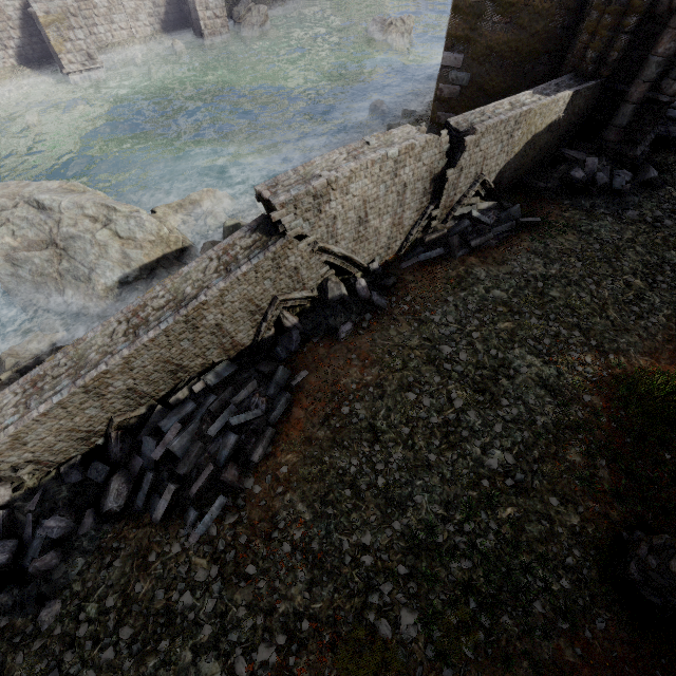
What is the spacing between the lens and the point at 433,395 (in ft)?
22.5

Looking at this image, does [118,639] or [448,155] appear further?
[448,155]

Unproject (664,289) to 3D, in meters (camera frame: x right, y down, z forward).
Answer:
(7.79, -1.15, 8.05)

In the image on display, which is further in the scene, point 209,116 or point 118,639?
point 209,116

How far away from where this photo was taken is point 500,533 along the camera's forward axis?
546 centimetres

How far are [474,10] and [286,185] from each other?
955cm

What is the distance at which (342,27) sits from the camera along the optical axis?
88.0 ft

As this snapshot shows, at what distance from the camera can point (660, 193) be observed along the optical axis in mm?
9922

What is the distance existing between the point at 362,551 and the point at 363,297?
5182 mm

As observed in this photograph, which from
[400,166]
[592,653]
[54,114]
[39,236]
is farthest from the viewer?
[54,114]

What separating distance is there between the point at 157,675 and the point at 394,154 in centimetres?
956

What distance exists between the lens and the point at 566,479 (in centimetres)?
591

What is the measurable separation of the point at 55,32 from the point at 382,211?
2632 cm

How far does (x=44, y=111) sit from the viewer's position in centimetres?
2047

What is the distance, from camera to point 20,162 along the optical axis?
18312 millimetres

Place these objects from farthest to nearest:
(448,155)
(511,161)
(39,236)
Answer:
(39,236) > (511,161) > (448,155)

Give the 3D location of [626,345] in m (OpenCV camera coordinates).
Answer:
(6.22, 0.17, 7.28)

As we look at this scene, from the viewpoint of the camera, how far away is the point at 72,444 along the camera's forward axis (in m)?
6.39

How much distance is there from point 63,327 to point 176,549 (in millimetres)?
9392

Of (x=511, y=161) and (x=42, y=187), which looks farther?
(x=42, y=187)

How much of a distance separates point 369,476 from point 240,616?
2.81 m

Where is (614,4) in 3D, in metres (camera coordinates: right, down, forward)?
(6.83, -8.24, 8.36)

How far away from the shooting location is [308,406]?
6.99 m
